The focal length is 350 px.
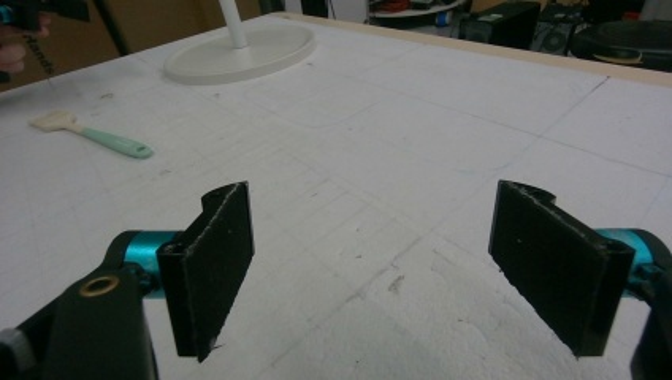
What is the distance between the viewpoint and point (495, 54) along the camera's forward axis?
376 mm

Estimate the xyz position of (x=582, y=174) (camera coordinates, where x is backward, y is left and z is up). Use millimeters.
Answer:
(-204, -148, 9)

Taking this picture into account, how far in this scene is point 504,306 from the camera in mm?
145

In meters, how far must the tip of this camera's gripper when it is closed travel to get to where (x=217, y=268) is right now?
0.049

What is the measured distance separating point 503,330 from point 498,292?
0.018m

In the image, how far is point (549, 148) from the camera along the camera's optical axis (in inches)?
9.01

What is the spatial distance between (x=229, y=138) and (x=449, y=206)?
0.193 m

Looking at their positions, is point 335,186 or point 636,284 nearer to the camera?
point 636,284

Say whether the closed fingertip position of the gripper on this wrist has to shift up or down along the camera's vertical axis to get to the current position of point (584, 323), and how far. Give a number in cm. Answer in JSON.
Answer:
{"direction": "down", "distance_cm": 1.8}

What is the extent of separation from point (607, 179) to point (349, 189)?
0.495 ft

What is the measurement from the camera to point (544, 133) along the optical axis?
0.243 meters

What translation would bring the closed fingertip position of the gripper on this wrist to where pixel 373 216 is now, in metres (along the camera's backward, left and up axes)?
(-0.086, -0.013, -0.009)

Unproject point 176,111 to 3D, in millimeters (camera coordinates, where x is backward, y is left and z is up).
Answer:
(-358, 165, 81)

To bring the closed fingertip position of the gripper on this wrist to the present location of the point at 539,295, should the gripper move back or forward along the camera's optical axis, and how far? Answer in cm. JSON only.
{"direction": "back", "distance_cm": 3.7}

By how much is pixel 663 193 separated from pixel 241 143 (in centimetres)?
27.7

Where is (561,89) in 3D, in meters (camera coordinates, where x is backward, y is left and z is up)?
(-0.292, -0.194, 0.086)

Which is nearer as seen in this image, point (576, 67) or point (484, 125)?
point (484, 125)

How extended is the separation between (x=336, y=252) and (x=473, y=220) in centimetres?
7.5

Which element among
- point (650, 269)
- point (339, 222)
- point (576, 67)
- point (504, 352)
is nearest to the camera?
point (650, 269)

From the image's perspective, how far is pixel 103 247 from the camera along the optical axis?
0.205 meters

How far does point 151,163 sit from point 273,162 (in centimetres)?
10.5

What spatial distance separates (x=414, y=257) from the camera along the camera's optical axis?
17.1 cm

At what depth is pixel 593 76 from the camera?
306 mm

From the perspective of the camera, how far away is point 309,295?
0.530ft

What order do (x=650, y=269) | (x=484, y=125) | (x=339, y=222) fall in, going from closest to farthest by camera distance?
(x=650, y=269) < (x=339, y=222) < (x=484, y=125)

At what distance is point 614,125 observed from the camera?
0.240 meters

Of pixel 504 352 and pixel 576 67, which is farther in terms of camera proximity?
pixel 576 67
